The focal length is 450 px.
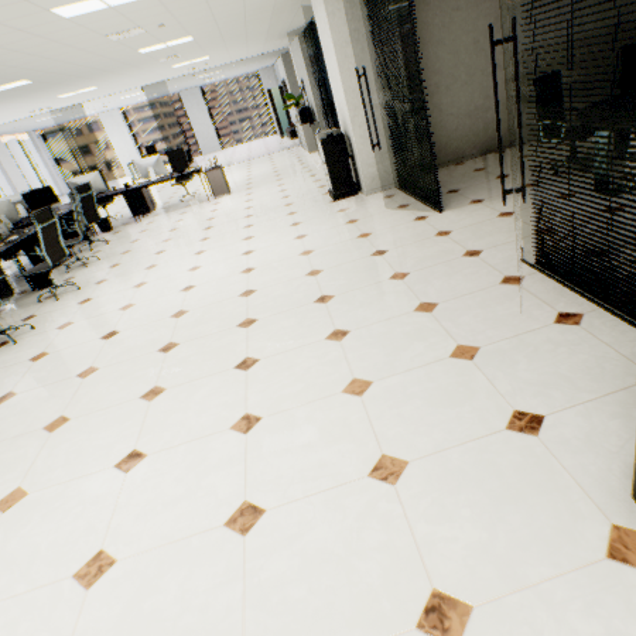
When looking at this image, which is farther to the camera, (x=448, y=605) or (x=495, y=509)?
(x=495, y=509)

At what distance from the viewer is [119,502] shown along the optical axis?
263 cm

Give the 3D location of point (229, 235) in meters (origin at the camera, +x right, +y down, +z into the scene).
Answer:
(-1.39, -1.33, 7.45)

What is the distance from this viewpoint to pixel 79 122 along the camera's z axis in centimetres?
8154

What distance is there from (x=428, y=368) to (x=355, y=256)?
2412 mm

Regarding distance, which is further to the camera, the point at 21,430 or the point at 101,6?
the point at 101,6

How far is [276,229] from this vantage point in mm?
7001

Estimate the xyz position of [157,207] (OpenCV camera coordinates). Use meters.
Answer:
(-4.12, -2.88, 12.16)

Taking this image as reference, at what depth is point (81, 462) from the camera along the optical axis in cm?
308

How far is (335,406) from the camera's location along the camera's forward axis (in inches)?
111

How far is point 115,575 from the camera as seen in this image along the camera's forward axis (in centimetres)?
219

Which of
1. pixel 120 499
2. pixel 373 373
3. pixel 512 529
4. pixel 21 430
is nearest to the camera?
pixel 512 529

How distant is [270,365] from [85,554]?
1.62m

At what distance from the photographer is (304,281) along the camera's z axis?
4803 mm

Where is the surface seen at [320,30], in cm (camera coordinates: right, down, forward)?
(6, -443, 704)

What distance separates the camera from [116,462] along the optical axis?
296 cm

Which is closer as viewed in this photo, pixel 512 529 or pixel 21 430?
pixel 512 529

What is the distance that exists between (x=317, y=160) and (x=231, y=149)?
12351 millimetres

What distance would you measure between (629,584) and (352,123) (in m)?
6.73

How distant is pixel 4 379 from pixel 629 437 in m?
5.24

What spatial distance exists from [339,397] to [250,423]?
59 cm

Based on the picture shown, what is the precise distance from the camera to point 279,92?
829 inches

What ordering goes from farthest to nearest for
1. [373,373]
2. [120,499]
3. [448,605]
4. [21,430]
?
1. [21,430]
2. [373,373]
3. [120,499]
4. [448,605]
